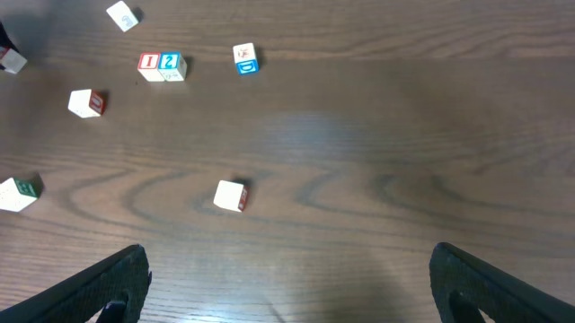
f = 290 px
**How wide is the cube located at [230, 198], so I know how far to open the claw? Give it in mm. No need to be exact. Digits only.**
38

**Guess how far the cube located at [230, 198] is from the lens. Give it in mm. No need to be exact. Digits only.**
352

